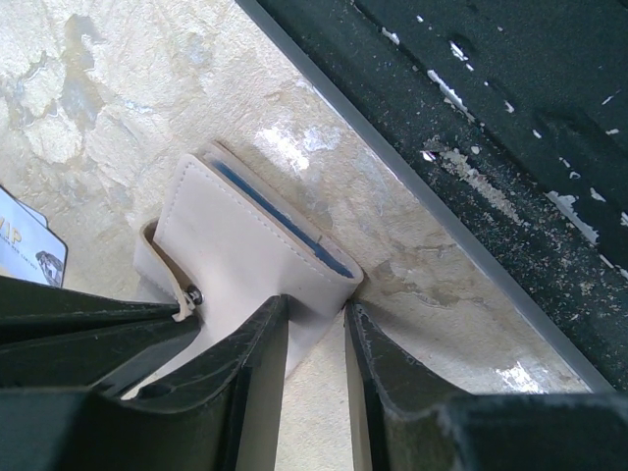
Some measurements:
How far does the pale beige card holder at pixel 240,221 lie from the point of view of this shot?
Somewhere near 15 centimeters.
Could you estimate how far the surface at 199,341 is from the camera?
Close to 18 centimeters.
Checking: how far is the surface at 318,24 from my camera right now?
It's 13 centimeters away.
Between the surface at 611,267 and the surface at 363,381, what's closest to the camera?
The surface at 363,381 is nearer the lens.
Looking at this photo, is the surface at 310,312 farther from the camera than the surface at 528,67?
Yes
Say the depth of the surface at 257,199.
Roughly 15 centimeters.
